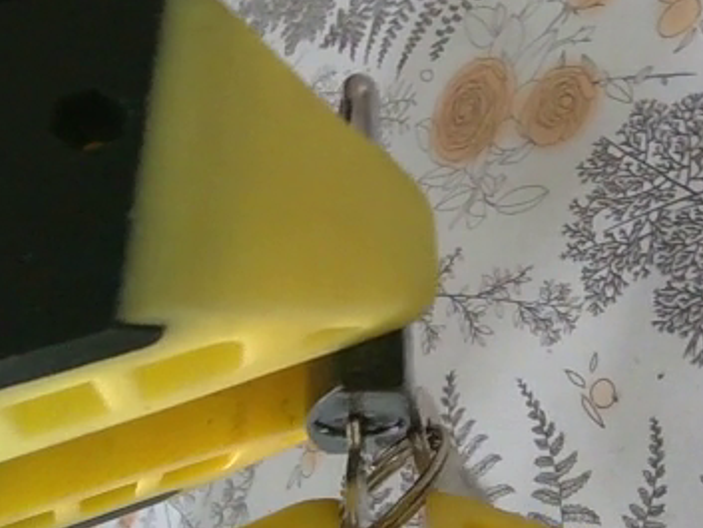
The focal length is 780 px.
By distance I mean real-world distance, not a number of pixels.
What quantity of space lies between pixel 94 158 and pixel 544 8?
0.718 ft

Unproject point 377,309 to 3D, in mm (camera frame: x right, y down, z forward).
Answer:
(3, 4, 77)

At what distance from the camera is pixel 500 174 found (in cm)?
24.4

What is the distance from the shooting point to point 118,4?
0.069 metres

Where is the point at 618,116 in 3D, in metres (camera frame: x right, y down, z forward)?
(0.074, -0.041, 0.211)

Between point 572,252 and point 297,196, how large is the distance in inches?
6.04

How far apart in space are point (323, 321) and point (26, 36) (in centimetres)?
3.6

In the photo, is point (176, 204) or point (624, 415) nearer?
point (176, 204)

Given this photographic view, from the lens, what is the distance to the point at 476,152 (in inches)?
10.16

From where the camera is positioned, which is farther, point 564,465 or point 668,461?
point 564,465

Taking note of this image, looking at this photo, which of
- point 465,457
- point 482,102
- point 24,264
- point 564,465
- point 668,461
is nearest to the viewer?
point 24,264

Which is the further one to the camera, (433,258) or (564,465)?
(564,465)

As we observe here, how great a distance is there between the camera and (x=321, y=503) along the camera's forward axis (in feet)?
0.291

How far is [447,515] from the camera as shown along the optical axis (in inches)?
3.32

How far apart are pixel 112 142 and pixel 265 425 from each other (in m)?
0.054

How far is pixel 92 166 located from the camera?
0.062 meters

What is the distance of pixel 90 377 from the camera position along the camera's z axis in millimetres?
63

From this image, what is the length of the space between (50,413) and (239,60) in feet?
0.119

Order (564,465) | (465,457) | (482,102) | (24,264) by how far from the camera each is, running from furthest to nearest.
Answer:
(482,102)
(465,457)
(564,465)
(24,264)

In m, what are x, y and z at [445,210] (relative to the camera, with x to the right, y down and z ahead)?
(0.032, -0.018, 0.262)

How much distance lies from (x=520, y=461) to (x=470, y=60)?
143 mm

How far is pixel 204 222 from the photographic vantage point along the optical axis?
6.3 centimetres

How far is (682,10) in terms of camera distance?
0.203 m
